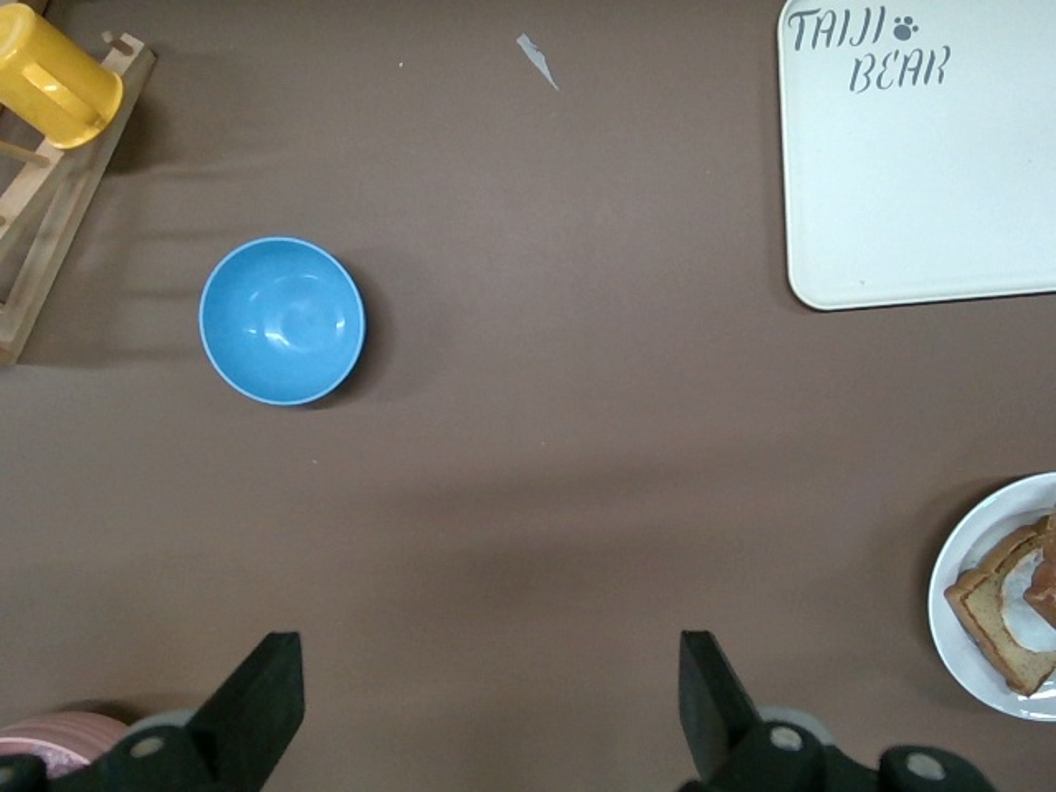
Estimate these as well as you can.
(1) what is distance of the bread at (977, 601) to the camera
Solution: 54cm, roughly.
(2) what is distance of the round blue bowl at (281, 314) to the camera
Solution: 55cm, roughly.
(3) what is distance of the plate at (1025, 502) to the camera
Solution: 55cm, roughly.
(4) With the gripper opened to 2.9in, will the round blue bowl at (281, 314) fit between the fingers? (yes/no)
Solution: No
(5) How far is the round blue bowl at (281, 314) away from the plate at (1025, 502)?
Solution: Around 66cm, point to point.
